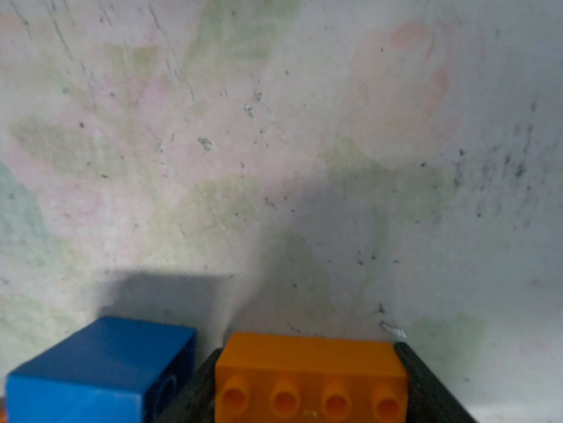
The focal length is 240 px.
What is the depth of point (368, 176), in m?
0.090
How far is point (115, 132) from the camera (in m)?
0.090
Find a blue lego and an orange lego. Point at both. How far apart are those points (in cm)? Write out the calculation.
Blue lego: pixel (114, 373), depth ≈ 7.2 cm
Orange lego: pixel (290, 379), depth ≈ 7.5 cm
Gap across the image ≈ 5.3 cm
Depth gap = 7.5 − 7.2 = 0.3 cm
Distance = √(gap across the image² + depth gap²) = √(5.3² + 0.3²) = 5.3 cm
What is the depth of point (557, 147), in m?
0.087
